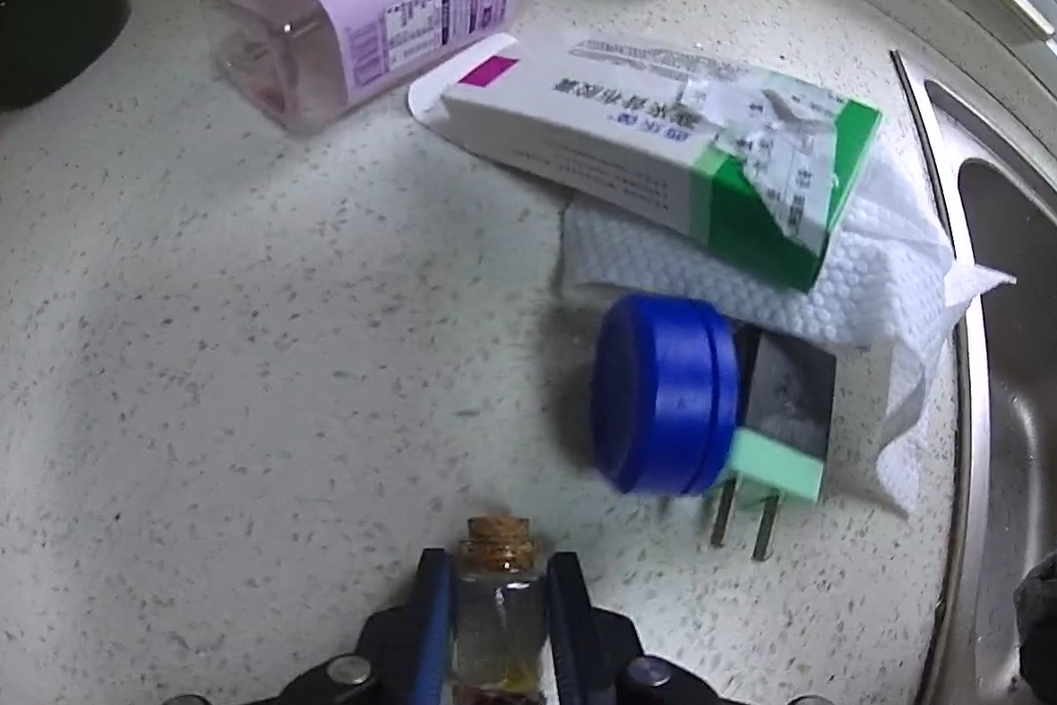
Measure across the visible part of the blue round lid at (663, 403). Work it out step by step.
Physical size: about 4.2 cm
Edge pixels: (658, 493), (670, 298)
Size in the image = sqrt((670 - 658)^2 + (493 - 298)^2) = 195 px
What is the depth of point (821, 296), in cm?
12.4
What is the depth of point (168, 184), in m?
0.160
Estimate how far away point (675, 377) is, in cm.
10.6
